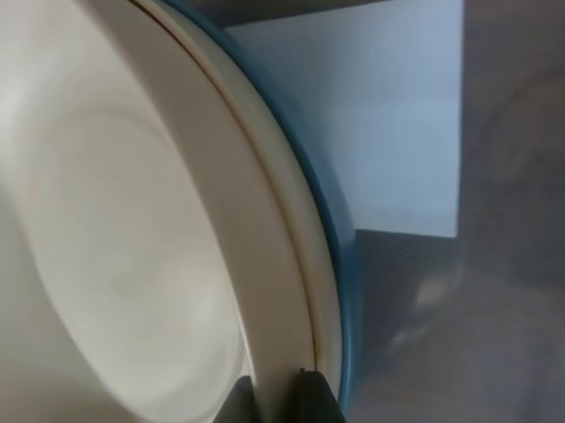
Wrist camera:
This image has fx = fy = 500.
Operator: Which is closer: point 418,20, point 217,215? Answer in a sentence.
Robot: Point 217,215 is nearer the lens.
Operator: Which is closer: point 40,225, point 478,213? Answer in a sentence.
Robot: Point 478,213 is nearer the lens.
Operator: Which is closer: point 3,330, point 361,270? Answer in a sentence.
Robot: Point 361,270 is nearer the lens.
Operator: Would you say point 326,28 sits under 5 inches away from the camera? (Y/N)
Robot: N
Operator: What's the length of the vector from point 361,270 to point 326,28 (inches)? Answer in a sentence.
Robot: I'd say 3.3 inches.
Operator: Say how far point 418,20 is from point 3,330. Use inches. Answer in a sentence.
Robot: It comes to 8.0 inches.
